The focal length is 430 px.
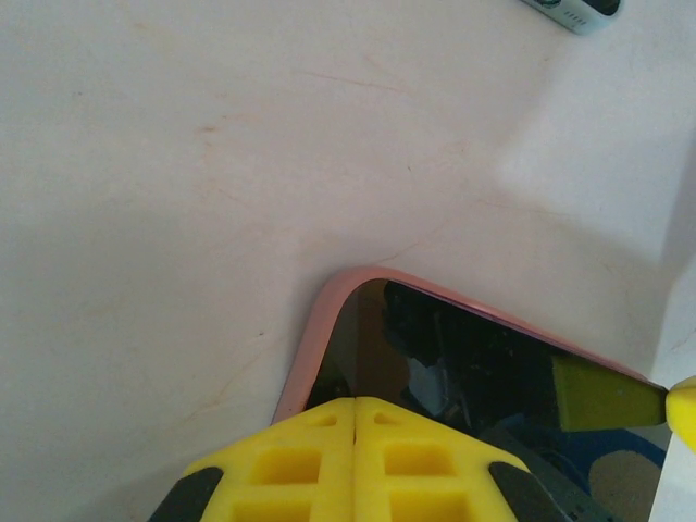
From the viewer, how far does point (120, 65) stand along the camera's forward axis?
8.1cm

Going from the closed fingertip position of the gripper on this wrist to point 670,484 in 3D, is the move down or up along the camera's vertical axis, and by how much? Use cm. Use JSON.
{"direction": "down", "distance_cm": 6.4}

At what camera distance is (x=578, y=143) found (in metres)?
0.151

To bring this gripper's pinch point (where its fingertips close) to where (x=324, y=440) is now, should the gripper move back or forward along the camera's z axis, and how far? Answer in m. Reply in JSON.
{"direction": "back", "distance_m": 0.022}

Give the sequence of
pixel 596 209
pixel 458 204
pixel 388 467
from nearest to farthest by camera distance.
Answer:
pixel 388 467 < pixel 458 204 < pixel 596 209

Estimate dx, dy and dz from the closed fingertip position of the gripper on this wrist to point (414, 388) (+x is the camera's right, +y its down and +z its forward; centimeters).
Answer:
(1.5, -0.3, 1.3)

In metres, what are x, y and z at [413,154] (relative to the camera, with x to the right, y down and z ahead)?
(0.018, -0.028, 0.115)

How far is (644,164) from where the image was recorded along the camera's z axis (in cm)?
17.4

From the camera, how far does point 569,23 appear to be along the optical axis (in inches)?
5.68

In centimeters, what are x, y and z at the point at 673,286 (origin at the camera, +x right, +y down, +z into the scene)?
(14.4, 1.2, 18.7)

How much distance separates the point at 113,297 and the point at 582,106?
0.526 ft

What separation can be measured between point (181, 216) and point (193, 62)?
1.26 inches

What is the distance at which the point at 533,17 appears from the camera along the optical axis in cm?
13.9

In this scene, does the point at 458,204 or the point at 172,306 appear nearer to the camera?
the point at 172,306

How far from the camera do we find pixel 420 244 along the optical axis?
4.60 inches

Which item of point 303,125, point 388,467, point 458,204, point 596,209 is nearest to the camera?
point 388,467

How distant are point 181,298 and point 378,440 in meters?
0.048

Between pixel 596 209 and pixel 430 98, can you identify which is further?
pixel 596 209

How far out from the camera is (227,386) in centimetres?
9.2

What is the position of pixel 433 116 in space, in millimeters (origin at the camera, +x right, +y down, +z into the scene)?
(24, -40, 119)

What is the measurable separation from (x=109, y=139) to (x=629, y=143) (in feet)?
0.594

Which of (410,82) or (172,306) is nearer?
(172,306)

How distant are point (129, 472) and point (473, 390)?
84 mm

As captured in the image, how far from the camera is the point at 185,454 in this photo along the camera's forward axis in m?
0.087

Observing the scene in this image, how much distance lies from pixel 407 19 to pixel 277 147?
2.10 inches

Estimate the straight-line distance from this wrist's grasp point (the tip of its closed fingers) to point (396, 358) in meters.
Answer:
0.018

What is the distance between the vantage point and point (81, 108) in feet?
0.255
